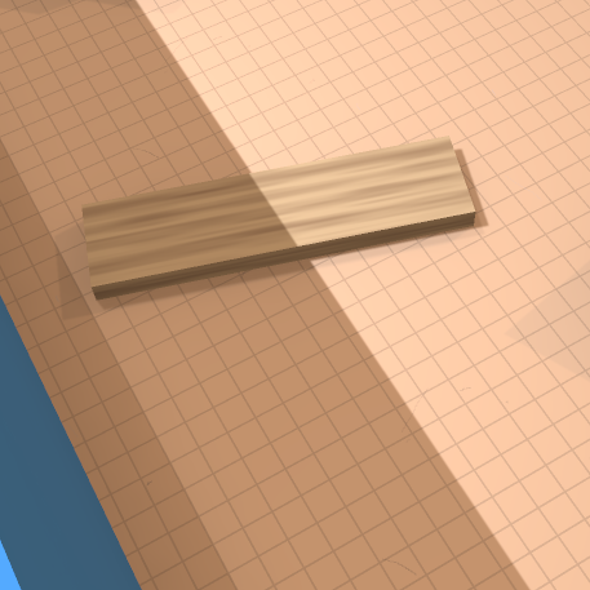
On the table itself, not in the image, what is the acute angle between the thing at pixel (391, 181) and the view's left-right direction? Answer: 11 degrees
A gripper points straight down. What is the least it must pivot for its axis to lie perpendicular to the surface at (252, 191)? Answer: 0 degrees
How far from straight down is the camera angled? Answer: 31 degrees
